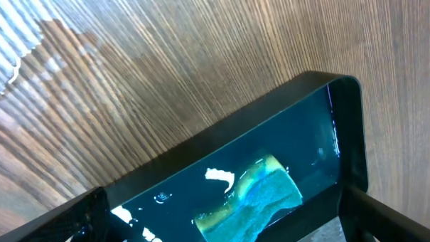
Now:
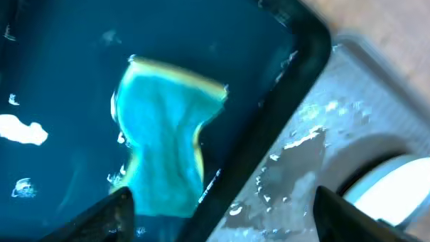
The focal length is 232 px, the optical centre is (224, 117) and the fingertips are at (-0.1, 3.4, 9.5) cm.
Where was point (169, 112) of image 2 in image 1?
[276, 196]
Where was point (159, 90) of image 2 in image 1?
[282, 183]
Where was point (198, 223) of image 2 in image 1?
out of view
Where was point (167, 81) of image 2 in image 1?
[289, 180]
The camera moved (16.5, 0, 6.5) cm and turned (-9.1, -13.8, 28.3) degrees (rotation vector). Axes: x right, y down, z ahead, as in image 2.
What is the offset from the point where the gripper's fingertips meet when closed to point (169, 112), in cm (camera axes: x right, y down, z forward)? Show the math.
Same point in image 1: (276, 196)
Lens distortion: small
Corrected for the turn = (276, 196) rotated by (9.1, 13.8, -28.3) degrees = (360, 114)
Shift in x = 360 - 169 = 191 px
Pixels from centre = 360 - 224 = 136 px
Depth = (focal length × move right - pixels from centre × move ahead) / shift = (232 × 16.5 - 136 × 6.5) / 191 = (3828 - 884) / 191 = 2944 / 191 = 15.4 cm
Right of the camera = (x - centre x) × depth / focal length = (169 - 224) × 15.4 / 232 = -3.7 cm
Down from the camera = (y - centre y) × depth / focal length = (112 - 117) × 15.4 / 232 = -0.3 cm
Offset = (right, down, depth) - fingertips = (-3.7, -0.3, 15.4) - (-0.1, 3.4, 9.5) = (-3.6, -3.7, 5.9) cm
Is that point where the fingertips would close? no
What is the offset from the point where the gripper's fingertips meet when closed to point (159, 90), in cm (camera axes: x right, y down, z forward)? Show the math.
Same point in image 1: (282, 183)
Lens distortion: small
Corrected for the turn = (282, 183) rotated by (9.1, 13.8, -28.3) degrees = (361, 99)
Shift in x = 361 - 159 = 202 px
Pixels from centre = 361 - 224 = 137 px
Depth = (focal length × move right - pixels from centre × move ahead) / shift = (232 × 16.5 - 137 × 6.5) / 202 = (3828 - 890.5) / 202 = 2937.5 / 202 = 14.5 cm
Right of the camera = (x - centre x) × depth / focal length = (159 - 224) × 14.5 / 232 = -4.1 cm
Down from the camera = (y - centre y) × depth / focal length = (90 - 117) × 14.5 / 232 = -1.7 cm
Offset = (right, down, depth) - fingertips = (-4.1, -1.7, 14.5) - (-0.1, 3.4, 9.5) = (-4.0, -5.1, 5.0) cm
Is that point where the fingertips would close? no
